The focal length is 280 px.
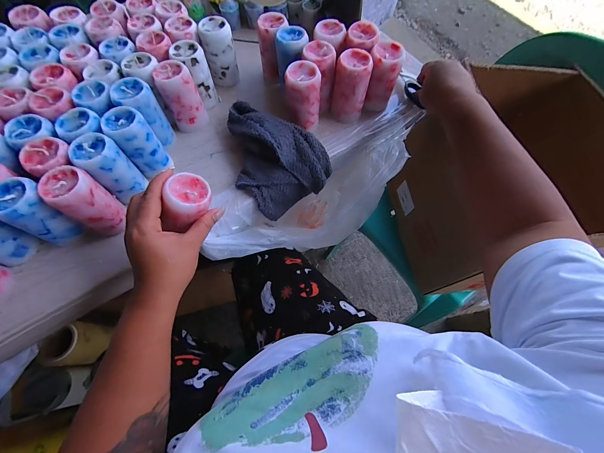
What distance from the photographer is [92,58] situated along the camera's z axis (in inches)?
16.24

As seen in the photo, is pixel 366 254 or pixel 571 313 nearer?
pixel 571 313

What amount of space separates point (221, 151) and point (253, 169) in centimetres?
7.7

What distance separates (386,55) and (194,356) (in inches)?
23.13

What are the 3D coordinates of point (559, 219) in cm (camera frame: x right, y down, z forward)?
(25.1, -0.7, 27.3)

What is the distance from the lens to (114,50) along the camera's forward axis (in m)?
0.421

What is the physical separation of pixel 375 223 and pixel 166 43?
57.6cm

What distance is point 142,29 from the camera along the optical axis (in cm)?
43.9

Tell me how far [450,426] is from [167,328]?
0.869 ft

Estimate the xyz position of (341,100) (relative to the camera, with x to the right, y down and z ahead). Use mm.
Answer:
(62, -199, 440)

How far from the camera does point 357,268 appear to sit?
113.8 cm

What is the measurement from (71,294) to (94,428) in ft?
0.611

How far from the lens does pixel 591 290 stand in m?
0.207

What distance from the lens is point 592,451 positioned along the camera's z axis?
0.427ft

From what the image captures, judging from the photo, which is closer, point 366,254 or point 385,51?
point 385,51

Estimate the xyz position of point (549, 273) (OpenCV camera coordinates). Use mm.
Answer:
(202, 39, 228)

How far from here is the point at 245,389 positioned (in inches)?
9.85

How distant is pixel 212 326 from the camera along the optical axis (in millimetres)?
1011

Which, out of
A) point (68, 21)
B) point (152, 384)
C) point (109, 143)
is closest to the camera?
point (152, 384)

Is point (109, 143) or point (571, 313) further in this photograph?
point (109, 143)

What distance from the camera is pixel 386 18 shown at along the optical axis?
108.8 centimetres

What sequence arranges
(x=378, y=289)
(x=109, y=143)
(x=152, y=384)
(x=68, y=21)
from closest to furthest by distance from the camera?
(x=152, y=384) < (x=109, y=143) < (x=68, y=21) < (x=378, y=289)

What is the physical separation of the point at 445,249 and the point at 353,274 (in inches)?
23.74
